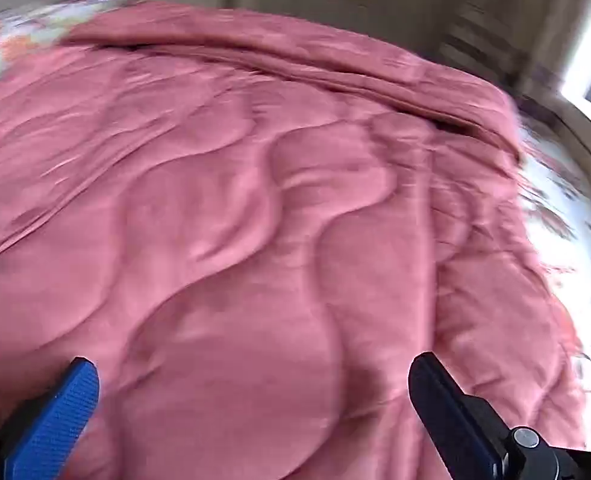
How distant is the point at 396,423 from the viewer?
0.362 feet

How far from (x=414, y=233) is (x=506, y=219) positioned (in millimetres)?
78

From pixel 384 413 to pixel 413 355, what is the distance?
0.028 m

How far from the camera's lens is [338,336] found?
0.131 m

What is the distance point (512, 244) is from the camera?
0.191 m

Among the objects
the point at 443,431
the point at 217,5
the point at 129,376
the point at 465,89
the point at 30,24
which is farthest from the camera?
the point at 217,5

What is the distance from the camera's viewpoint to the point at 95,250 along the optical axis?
5.25 inches

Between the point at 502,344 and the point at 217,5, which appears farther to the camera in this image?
the point at 217,5

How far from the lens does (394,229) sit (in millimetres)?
181

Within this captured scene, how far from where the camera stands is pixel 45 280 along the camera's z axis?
116 millimetres

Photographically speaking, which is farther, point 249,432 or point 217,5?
point 217,5

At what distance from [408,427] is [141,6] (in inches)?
20.85

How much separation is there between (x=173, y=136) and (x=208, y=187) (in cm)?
5.6

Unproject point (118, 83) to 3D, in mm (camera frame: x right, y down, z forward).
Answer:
(-141, -131, 261)

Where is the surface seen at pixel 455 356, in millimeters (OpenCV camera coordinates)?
(65, 46, 134)

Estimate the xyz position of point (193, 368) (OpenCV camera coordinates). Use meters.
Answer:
(-0.032, 0.041, 0.111)

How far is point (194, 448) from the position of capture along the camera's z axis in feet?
0.302

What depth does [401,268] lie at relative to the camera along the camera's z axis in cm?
16.3

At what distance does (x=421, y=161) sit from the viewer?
9.44 inches

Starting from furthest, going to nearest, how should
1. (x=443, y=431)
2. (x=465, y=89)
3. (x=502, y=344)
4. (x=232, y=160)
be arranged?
(x=465, y=89), (x=232, y=160), (x=502, y=344), (x=443, y=431)

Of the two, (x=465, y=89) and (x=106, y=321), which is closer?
(x=106, y=321)

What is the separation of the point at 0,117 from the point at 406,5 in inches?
46.43

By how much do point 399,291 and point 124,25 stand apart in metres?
0.384
